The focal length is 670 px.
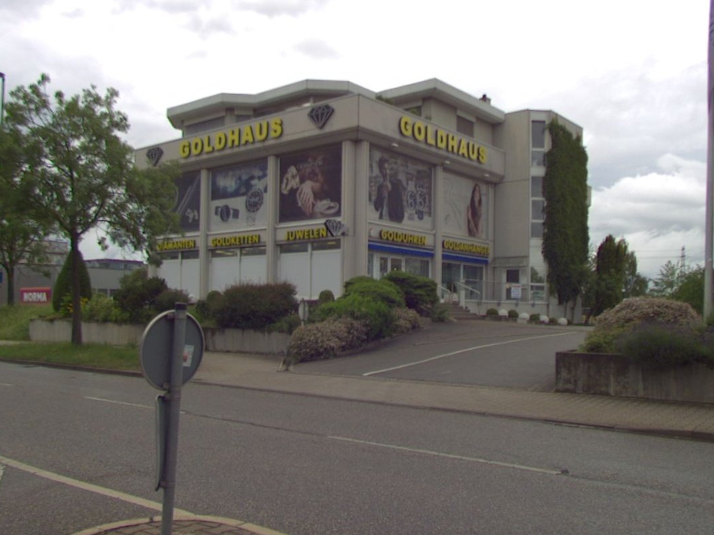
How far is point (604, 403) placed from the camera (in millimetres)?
10916

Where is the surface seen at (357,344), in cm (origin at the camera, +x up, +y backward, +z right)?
(-217, -1952, 0)

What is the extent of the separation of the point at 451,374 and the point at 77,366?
427 inches

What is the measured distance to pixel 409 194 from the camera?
33090 millimetres

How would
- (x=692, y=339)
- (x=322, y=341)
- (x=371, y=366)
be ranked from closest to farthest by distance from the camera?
(x=692, y=339)
(x=371, y=366)
(x=322, y=341)

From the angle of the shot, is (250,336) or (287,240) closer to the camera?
(250,336)

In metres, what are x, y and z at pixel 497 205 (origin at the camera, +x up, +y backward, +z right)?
(3.52, -39.38, 8.21)

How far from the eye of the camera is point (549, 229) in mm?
38130

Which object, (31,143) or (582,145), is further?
(582,145)

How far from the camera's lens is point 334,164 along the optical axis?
101 feet

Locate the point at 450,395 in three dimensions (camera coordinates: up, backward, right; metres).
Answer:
(-2.28, -12.19, 1.72)

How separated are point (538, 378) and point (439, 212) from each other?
850 inches

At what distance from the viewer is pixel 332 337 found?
18.8m

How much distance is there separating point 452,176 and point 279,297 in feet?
48.9

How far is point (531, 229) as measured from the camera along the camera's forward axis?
38333 millimetres

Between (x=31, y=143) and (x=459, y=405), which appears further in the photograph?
(x=31, y=143)

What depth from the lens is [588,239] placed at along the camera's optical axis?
41.2m

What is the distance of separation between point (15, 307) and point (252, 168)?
23.3 m

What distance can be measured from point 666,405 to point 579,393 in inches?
58.7

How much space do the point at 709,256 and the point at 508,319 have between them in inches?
714

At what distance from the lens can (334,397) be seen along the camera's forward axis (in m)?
12.5

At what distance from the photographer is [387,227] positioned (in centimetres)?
3142

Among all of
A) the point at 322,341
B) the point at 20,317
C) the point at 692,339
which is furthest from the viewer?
the point at 20,317
